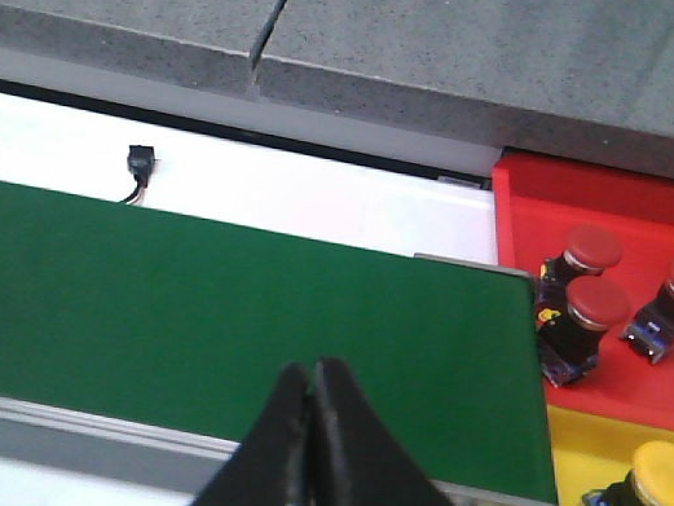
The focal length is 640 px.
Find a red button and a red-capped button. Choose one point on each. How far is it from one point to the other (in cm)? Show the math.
Red button: at (590, 242), depth ≈ 42.8 cm
Red-capped button: at (599, 300), depth ≈ 39.1 cm
Gap in the image plane ≈ 3.7 cm
Depth gap = 42.8 − 39.1 = 3.7 cm
Distance = √(gap in the image plane² + depth gap²) = √(3.7² + 3.7²) = 5.2 cm
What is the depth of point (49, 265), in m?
0.375
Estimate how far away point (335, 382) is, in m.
0.102
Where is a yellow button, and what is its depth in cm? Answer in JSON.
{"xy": [670, 479], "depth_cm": 31.3}
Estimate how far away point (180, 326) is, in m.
0.356
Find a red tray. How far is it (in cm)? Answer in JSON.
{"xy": [663, 219], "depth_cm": 56.3}
